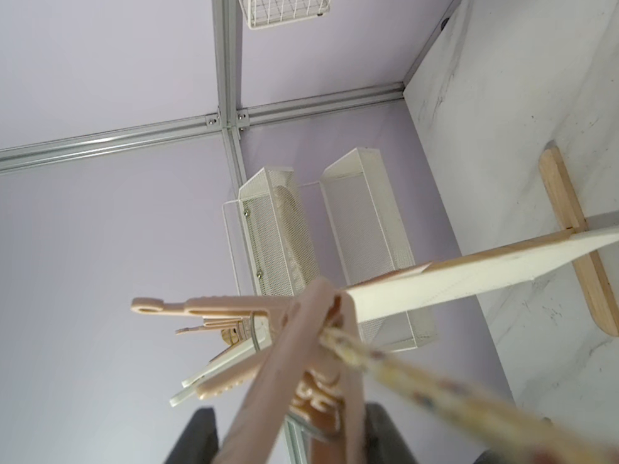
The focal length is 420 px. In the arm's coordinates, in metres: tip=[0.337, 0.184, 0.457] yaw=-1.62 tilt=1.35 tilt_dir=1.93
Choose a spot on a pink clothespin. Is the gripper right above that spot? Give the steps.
Pink clothespin: pixel (300, 373)
Going straight down, the gripper lands at: (301, 423)
Offset right in the image ≈ -0.005 m
Offset up in the image ≈ 0.014 m
Image right, in the arm's axes = (cos(yaw), sin(yaw)) = (cos(-1.62), sin(-1.62)) = (-0.049, -0.999)
Image up, in the arm's axes = (-sin(yaw), cos(yaw)) = (0.999, -0.049)
Move = offset right * image right + offset up * image up = -0.005 * (-0.049, -0.999) + 0.014 * (0.999, -0.049) = (0.014, 0.004) m
New position = tip + move = (0.337, 0.184) + (0.014, 0.004) = (0.351, 0.188) m
Distance to move = sqrt(0.014^2 + 0.004^2) = 0.015 m
Lined up (within 0.02 m)? 0.015 < 0.02, so yes
